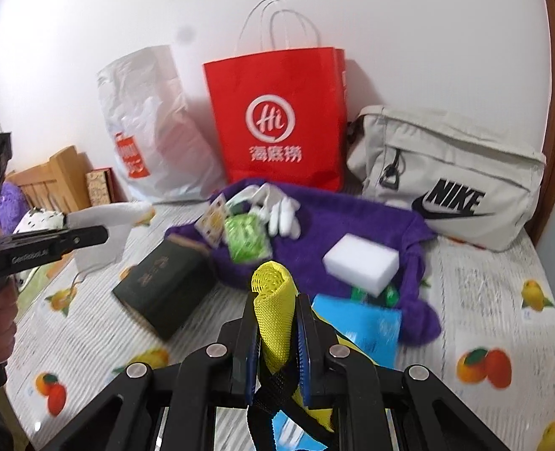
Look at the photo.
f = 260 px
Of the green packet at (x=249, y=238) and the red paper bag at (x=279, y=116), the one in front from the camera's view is the green packet.
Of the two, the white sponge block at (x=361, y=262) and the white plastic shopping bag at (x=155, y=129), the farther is the white plastic shopping bag.
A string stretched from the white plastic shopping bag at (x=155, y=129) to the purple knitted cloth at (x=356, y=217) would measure 0.383m.
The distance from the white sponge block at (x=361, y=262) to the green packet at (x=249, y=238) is 0.152m.
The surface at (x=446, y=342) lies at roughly 0.227m from the camera.
